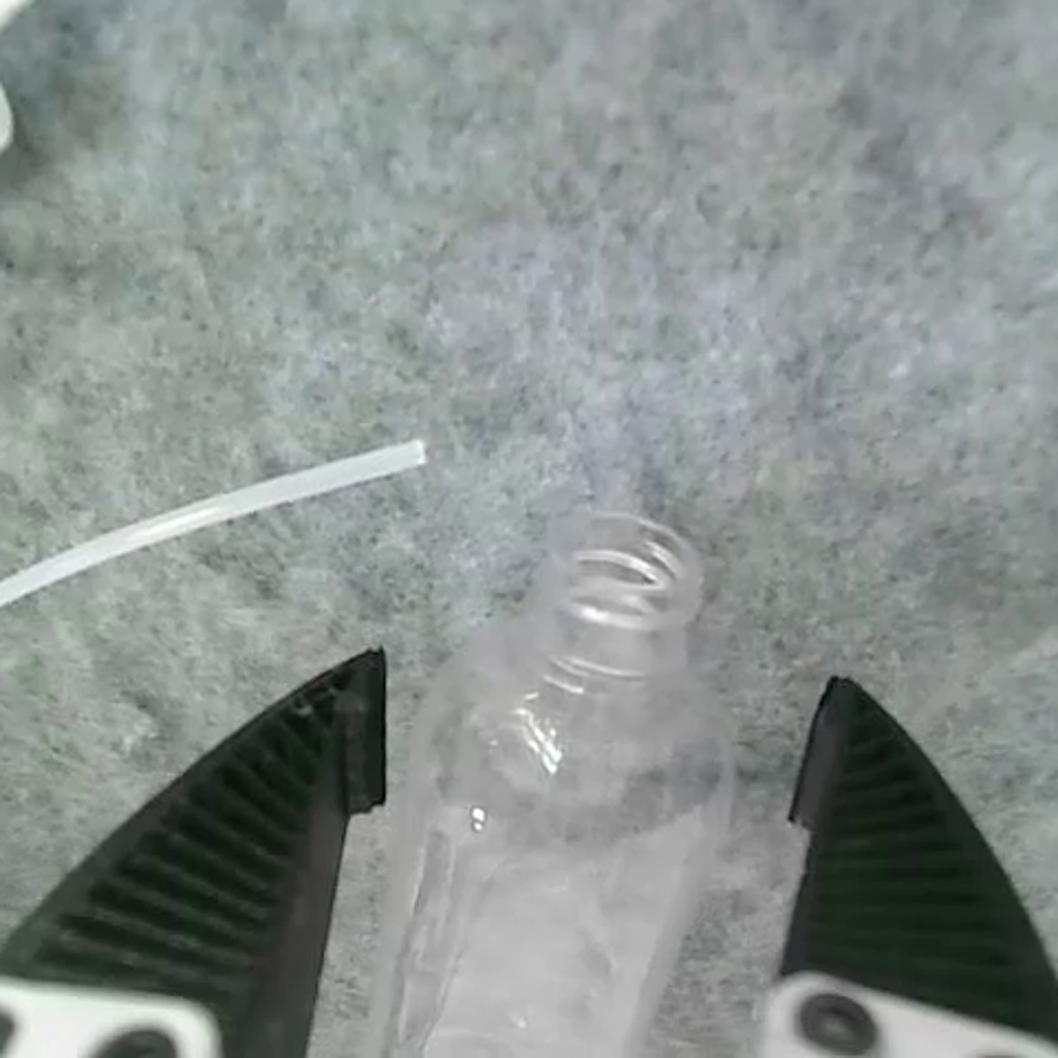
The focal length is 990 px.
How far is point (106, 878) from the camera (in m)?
0.091
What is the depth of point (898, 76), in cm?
11.2
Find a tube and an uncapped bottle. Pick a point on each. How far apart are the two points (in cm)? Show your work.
Tube: pixel (115, 541), depth ≈ 14.7 cm
Uncapped bottle: pixel (587, 796), depth ≈ 15.6 cm
Difference in the image plane ≈ 8.1 cm
Depth difference = 15.6 - 14.7 = 0.9 cm
Distance = √(difference in the image plane² + depth difference²) = √(8.1² + 0.9²) = 8.1 cm
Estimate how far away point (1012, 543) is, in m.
0.134
